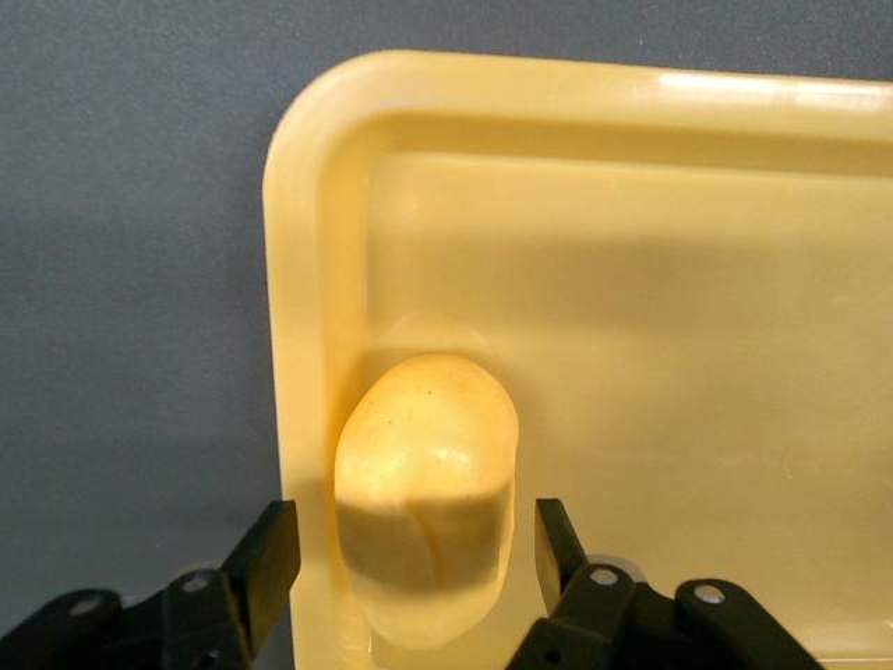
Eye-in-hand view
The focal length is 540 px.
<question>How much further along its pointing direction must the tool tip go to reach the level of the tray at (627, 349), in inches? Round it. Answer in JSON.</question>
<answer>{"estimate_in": 1}</answer>
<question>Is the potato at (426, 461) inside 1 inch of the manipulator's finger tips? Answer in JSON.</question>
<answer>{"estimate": false}</answer>
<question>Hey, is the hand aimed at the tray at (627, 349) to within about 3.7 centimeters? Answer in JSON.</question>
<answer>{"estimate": false}</answer>
